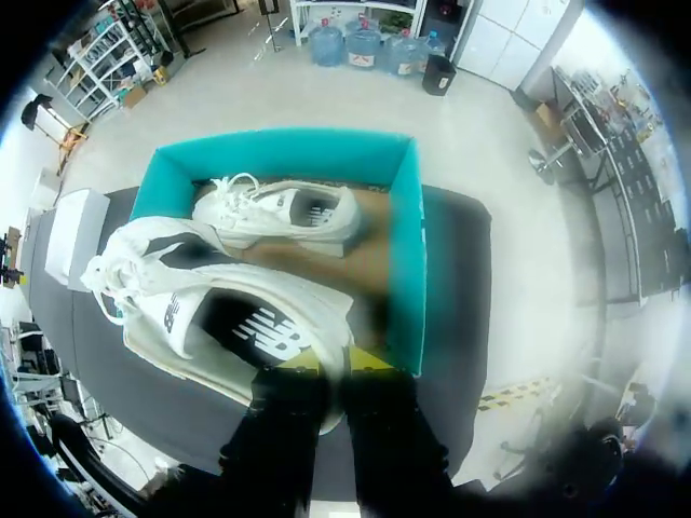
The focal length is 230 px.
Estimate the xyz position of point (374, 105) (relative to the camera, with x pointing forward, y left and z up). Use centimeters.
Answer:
(131.8, -25.4, 110.6)

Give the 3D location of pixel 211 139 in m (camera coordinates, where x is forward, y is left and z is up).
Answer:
(0.259, 0.185, 0.178)

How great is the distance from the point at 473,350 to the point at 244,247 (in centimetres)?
45.3

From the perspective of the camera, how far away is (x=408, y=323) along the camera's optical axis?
0.818 feet

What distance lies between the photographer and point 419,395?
1.103 ft

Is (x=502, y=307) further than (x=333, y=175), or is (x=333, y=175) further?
(x=502, y=307)

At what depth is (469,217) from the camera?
1.271ft

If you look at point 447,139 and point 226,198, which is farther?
point 447,139

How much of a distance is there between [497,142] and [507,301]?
46.62 inches

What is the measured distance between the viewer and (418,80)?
138.0 cm

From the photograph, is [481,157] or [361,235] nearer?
[361,235]

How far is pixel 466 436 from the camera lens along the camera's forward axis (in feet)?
1.031

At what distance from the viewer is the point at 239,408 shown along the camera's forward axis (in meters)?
0.331

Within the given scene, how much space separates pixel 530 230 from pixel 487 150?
642mm

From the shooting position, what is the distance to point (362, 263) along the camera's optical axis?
36.9 centimetres

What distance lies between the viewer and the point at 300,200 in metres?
0.310

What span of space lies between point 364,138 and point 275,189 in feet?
0.445

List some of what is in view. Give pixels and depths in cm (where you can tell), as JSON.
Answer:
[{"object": "teal cardboard shoebox", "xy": [404, 248], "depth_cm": 28.9}, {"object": "white lace-up sneaker", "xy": [215, 314]}]
